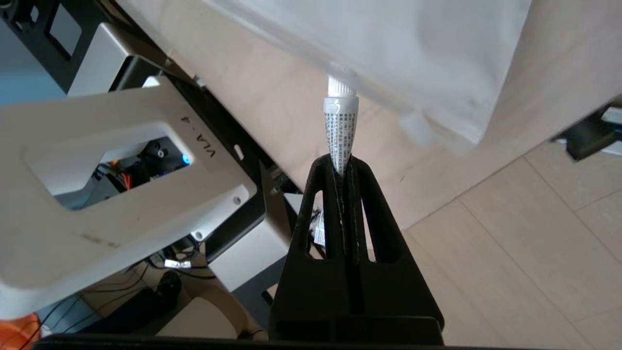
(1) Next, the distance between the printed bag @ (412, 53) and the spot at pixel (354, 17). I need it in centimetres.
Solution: 3.6 cm
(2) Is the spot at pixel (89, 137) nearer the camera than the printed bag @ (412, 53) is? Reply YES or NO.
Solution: NO
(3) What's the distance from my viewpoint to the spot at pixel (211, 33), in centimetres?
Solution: 20.8 cm
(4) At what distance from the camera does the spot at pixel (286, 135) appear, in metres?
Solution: 0.211 m
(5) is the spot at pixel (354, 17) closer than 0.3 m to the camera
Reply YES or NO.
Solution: YES
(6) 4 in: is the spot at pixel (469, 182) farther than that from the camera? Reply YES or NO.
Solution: YES
